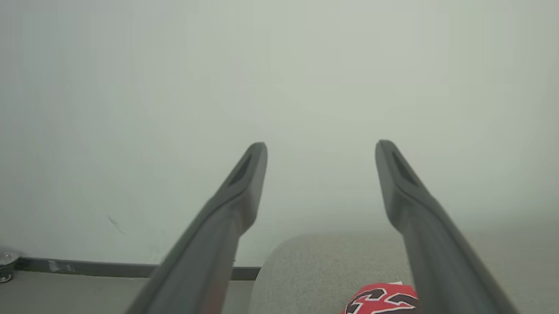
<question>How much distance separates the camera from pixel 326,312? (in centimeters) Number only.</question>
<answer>33.5</answer>
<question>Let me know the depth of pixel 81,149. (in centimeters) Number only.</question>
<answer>72.6</answer>
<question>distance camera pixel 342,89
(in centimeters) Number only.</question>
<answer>61.7</answer>
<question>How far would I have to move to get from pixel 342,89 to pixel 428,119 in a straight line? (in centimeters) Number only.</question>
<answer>22.0</answer>
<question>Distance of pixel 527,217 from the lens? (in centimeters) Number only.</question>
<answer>70.3</answer>
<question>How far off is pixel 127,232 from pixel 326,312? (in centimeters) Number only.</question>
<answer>68.1</answer>
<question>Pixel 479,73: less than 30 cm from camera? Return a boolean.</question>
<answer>False</answer>
